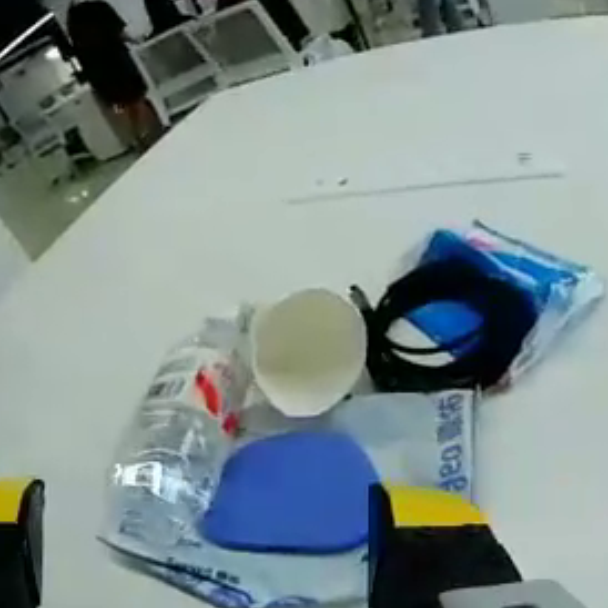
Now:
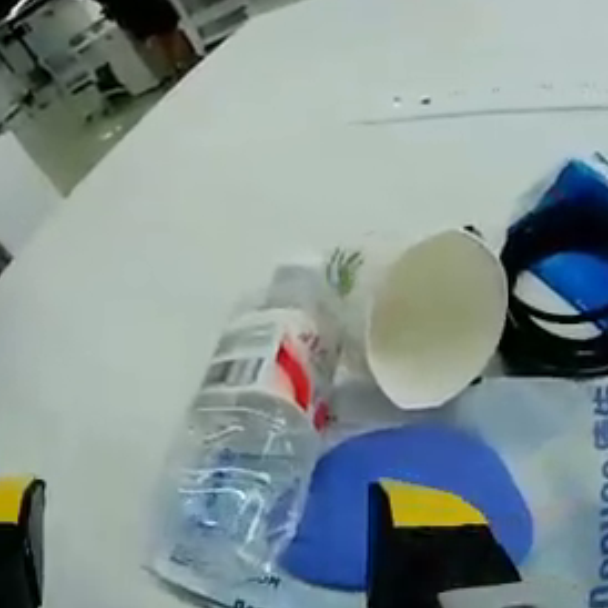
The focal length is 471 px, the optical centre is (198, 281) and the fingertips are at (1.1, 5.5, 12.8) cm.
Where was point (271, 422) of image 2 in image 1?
[191, 424]
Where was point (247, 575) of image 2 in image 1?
[175, 541]
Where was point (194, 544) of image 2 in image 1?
[136, 519]
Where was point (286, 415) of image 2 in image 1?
[202, 420]
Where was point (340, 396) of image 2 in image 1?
[250, 412]
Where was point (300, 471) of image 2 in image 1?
[214, 462]
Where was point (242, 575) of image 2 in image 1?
[172, 541]
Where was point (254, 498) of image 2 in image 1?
[180, 482]
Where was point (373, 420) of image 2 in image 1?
[274, 428]
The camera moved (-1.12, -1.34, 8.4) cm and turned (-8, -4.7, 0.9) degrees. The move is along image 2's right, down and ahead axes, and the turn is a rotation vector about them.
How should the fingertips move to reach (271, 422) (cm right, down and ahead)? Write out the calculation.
Same point in image 1: (191, 424)
Lens distortion: small
Corrected for the turn = (191, 424) rotated by (8, 4.7, -0.9) degrees = (231, 355)
Shift in y = 355 - 422 = -67 px
Pixels from centre = 355 - 281 = 74 px
Depth = (focal length · move down - pixels from centre · move ahead) / shift = (471 · (-1.34) - 74 · 8.4) / (-67) = (-631.14 - 621.6) / (-67) = -1252.74 / (-67) = 18.7 cm
Right of the camera ≈ 3.0 cm
Down from the camera ≈ 5.8 cm
From the fingertips = (right, down, depth) - fingertips = (3.0, 5.8, 18.7) - (1.1, 5.5, 12.8) = (1.9, 0.3, 5.9) cm
Between the fingers? no
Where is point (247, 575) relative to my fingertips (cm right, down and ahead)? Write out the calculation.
Same point in image 1: (175, 541)
Lens distortion: too large to triangulate
Depth ≈ 17.3 cm
Right of the camera ≈ 2.1 cm
Down from the camera ≈ 12.6 cm
From the fingertips = (right, down, depth) - fingertips = (2.1, 12.6, 17.3) - (1.1, 5.5, 12.8) = (1.0, 7.1, 4.5) cm
Between the fingers? no
